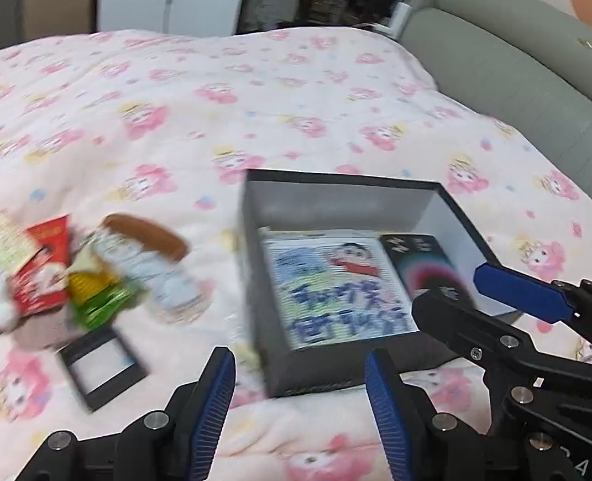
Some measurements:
Operator: Work out how far pixel x=383, y=4 is from pixel x=13, y=188. (Unit: centimetres) No need to be exact. Just the number.
Robot: 210
Operator: Please tell me the depth of pixel x=68, y=318 as seen from the camera. (Unit: centimetres) No need to be exact. Just the number.
Robot: 28
Operator: Looking at this photo, what's the depth of pixel x=383, y=4 (centimetres)? No need to be exact. Just the number.
Robot: 165
Operator: What is the depth value of pixel x=554, y=143 (centimetres)? No need to be exact. Just the number.
Robot: 64
Operator: Report the depth value at pixel x=13, y=188. (Unit: centimetres) No need to be exact. Just the number.
Robot: 36
